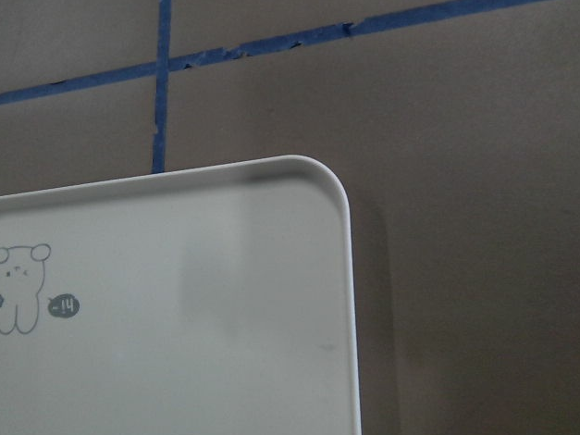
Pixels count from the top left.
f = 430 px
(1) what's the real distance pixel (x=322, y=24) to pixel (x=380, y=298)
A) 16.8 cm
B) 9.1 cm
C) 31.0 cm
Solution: A
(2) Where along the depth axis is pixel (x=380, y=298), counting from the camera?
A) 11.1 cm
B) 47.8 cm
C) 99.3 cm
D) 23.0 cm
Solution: D
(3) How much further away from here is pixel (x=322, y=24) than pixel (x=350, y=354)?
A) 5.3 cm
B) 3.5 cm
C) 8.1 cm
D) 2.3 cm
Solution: B
